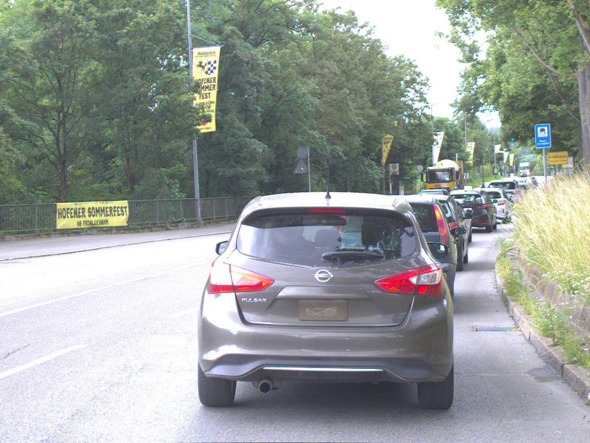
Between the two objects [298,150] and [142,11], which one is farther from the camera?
[298,150]

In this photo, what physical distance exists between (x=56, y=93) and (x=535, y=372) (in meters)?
39.6

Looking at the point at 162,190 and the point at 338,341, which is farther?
the point at 162,190

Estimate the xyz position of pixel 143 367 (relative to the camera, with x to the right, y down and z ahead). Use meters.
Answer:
(-1.33, 1.28, 11.12)

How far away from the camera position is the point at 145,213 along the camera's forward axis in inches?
1909

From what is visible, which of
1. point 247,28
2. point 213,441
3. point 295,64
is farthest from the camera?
point 295,64

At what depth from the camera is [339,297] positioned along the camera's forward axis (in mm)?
8131

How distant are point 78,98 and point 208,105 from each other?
22.4ft

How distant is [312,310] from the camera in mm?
8163

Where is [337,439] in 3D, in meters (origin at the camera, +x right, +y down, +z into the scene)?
(0.27, 1.36, 7.96)

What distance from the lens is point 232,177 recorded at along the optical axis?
6102 cm

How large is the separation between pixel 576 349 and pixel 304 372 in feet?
11.5

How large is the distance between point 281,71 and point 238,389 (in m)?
56.1

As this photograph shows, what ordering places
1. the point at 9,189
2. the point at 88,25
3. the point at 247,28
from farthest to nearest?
the point at 247,28
the point at 88,25
the point at 9,189

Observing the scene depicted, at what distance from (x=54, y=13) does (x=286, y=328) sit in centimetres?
4229

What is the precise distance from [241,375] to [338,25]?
228 feet

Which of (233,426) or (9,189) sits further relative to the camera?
(9,189)

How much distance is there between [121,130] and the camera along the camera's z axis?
54776 millimetres

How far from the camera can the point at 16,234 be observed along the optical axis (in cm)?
4239

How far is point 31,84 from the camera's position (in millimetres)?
49176

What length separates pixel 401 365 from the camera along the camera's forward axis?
814 cm

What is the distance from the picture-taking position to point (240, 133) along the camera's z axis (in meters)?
59.2

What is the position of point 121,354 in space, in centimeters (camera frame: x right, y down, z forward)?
(-162, 124, 1182)
